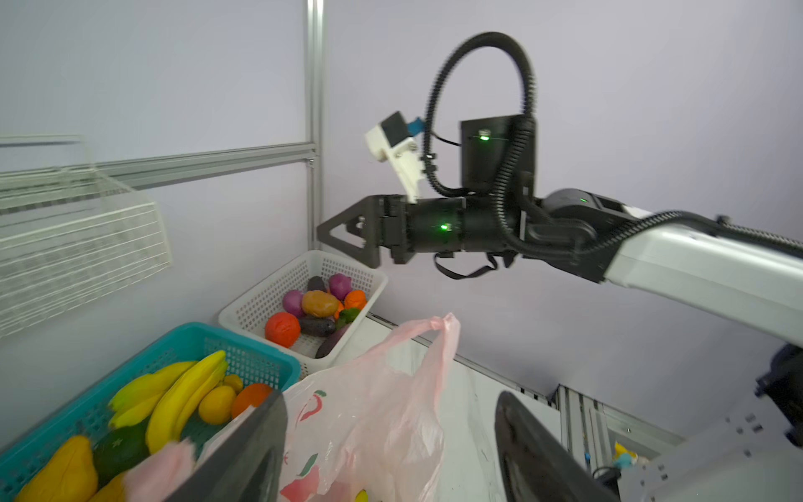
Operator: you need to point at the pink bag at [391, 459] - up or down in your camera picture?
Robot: Camera frame says down.
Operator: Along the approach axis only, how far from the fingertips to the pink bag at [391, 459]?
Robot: Estimated 13.0 cm.
